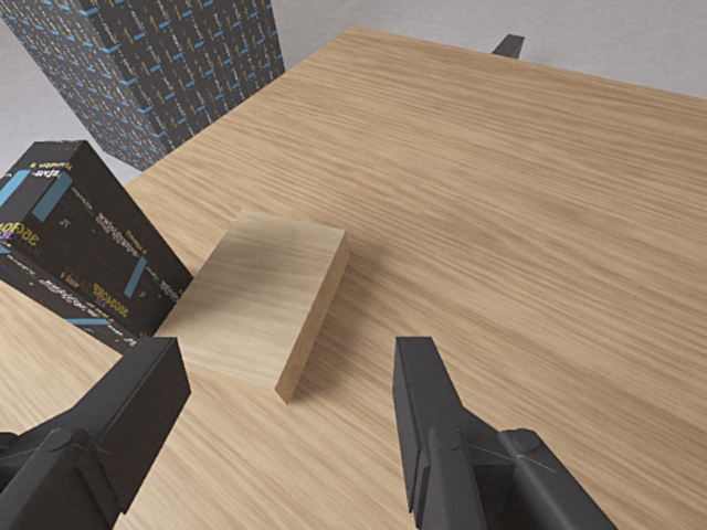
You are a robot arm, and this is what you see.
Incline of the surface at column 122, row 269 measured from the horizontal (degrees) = 90
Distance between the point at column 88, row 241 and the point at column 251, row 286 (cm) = 10.4
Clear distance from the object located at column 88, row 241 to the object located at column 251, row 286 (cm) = 0.6
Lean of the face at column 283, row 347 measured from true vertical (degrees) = 90
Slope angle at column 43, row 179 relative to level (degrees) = 0
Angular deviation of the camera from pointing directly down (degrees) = 36
